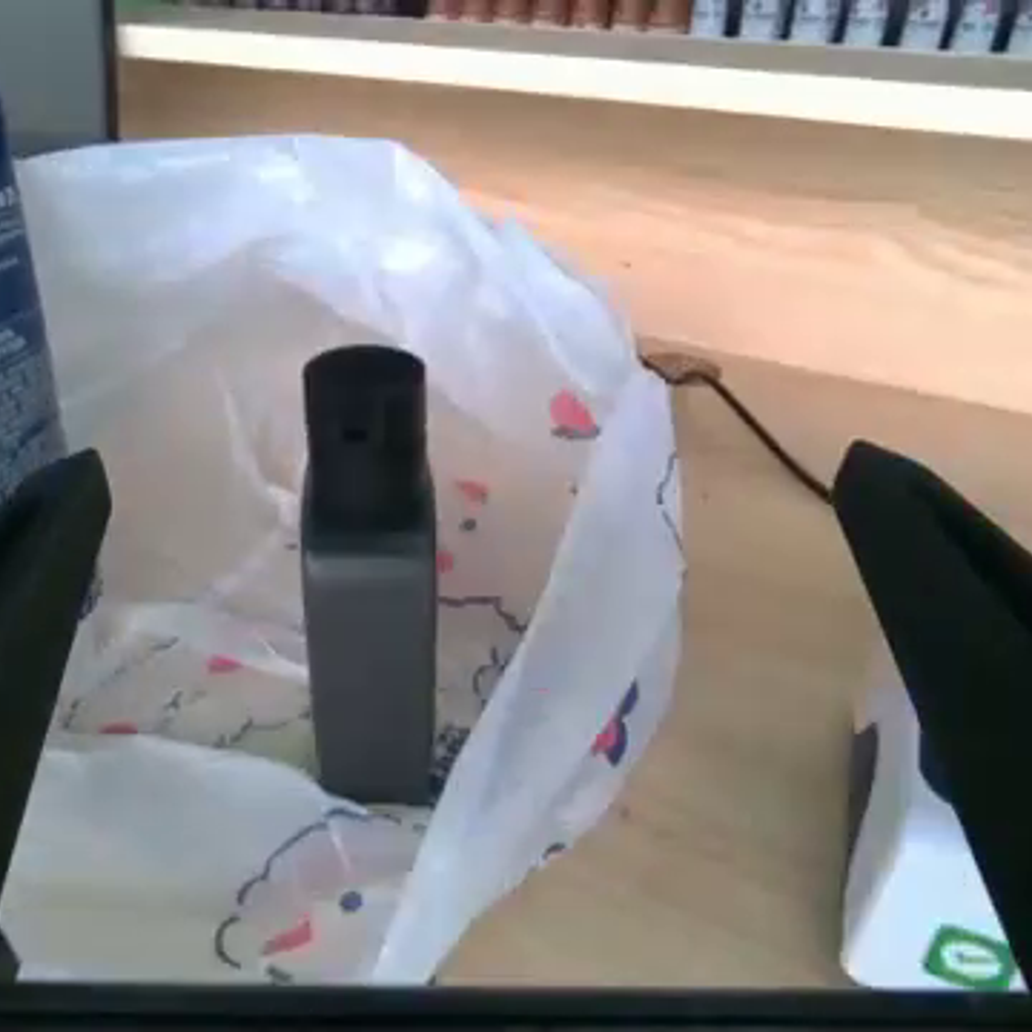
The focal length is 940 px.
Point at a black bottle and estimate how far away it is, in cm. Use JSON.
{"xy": [371, 514], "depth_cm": 25.4}
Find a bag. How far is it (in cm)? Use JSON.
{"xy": [236, 253], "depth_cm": 35.8}
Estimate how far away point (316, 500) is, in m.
0.259
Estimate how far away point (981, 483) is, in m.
0.489
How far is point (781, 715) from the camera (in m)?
0.343
